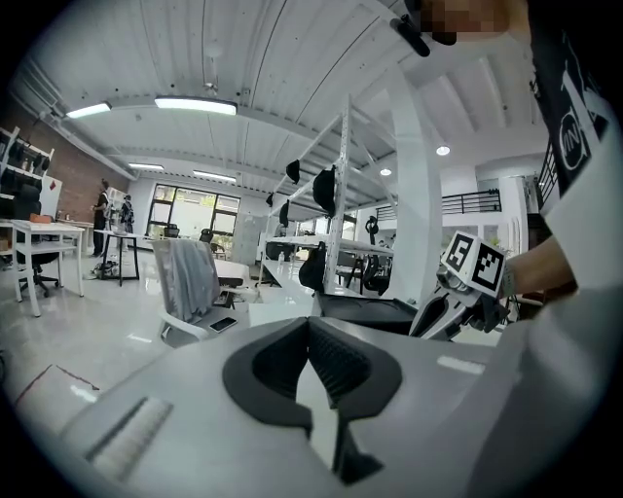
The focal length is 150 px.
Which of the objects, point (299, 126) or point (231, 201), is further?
point (231, 201)

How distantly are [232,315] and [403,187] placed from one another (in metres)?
1.424

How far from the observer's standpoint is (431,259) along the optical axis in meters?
0.692

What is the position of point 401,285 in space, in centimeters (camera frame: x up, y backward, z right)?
(-23.3, -77.2, 55.1)

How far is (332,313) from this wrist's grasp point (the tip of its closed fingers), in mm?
196

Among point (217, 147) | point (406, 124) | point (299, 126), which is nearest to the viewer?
point (406, 124)

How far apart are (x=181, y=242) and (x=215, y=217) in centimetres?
440.9

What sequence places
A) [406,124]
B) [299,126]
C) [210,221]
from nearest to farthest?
[406,124] < [299,126] < [210,221]

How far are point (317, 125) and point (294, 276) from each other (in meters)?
2.418

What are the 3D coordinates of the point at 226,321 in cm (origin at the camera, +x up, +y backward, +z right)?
(-46.0, -77.1, -50.1)

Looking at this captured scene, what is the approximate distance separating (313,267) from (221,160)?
4.196 meters

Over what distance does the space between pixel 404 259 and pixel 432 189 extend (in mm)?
467

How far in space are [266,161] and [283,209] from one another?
9.128 feet

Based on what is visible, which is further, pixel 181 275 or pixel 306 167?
pixel 306 167

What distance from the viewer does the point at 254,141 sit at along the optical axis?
2.583 meters

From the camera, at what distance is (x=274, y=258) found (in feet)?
9.217

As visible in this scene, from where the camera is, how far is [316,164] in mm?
1510

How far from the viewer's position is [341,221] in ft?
2.281

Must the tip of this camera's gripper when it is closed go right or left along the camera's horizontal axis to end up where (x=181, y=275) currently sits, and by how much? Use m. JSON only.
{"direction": "left", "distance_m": 0.686}

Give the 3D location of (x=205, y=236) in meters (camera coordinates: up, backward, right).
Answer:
(0.230, -3.154, -2.501)

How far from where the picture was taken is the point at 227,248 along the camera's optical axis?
4.636 m

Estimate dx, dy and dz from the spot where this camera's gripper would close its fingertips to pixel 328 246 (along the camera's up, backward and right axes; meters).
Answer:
(0.052, -0.606, 0.090)

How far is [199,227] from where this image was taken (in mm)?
4101

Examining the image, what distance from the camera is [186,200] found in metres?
3.855

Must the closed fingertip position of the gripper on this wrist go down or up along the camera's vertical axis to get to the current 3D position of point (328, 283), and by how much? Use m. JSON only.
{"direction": "down", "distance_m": 0.127}

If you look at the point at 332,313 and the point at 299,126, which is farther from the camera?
the point at 299,126

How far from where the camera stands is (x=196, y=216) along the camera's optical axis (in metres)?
4.043
